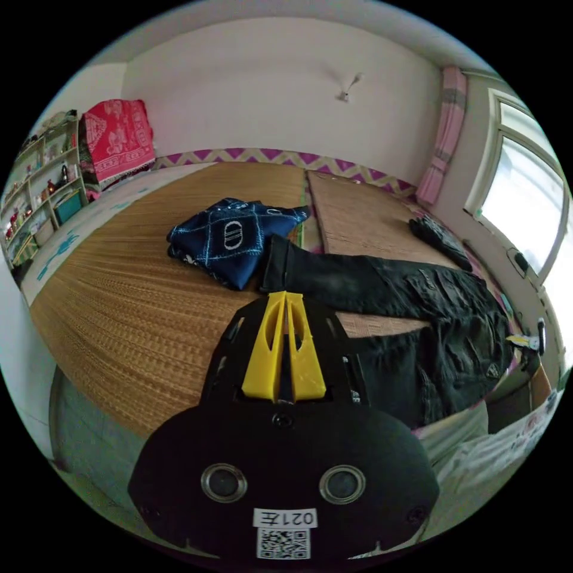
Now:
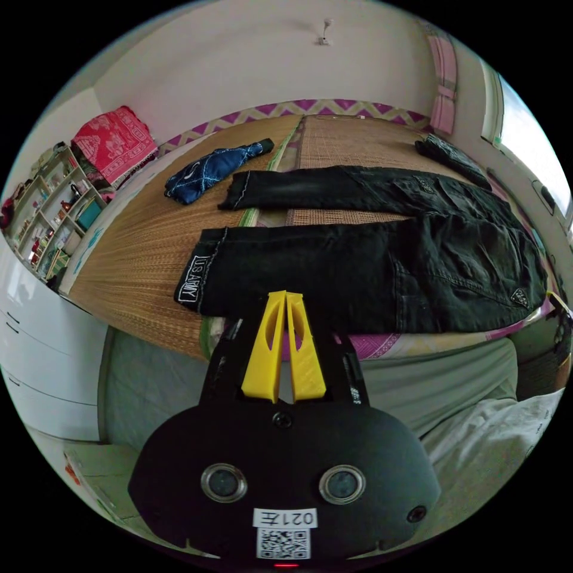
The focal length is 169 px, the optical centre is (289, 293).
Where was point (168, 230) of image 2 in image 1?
[176, 296]
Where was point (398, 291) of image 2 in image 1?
[425, 397]
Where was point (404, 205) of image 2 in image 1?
[421, 309]
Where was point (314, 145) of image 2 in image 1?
[332, 219]
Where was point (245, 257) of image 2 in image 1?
hidden
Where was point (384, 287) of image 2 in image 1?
[417, 396]
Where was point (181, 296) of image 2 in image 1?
hidden
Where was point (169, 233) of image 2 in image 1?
[179, 305]
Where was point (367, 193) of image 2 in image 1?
[393, 295]
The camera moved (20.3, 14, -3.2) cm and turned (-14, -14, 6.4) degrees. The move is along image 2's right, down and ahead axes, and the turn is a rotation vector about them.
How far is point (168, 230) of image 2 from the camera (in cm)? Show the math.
In image 1: (176, 296)
Lens distortion: too large to triangulate
Estimated depth ≈ 43.0 cm
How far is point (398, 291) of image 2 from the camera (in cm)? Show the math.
In image 1: (425, 397)
Lens distortion: too large to triangulate
Estimated depth ≈ 25.3 cm
